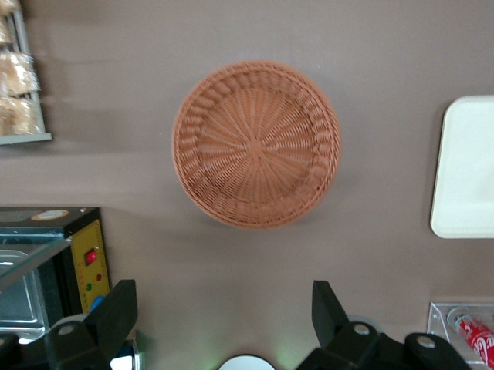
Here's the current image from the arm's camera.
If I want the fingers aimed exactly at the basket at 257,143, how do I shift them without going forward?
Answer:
30 mm to the right; 70 mm up
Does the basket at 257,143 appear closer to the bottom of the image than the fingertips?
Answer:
nope
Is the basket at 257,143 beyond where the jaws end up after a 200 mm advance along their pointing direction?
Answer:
yep
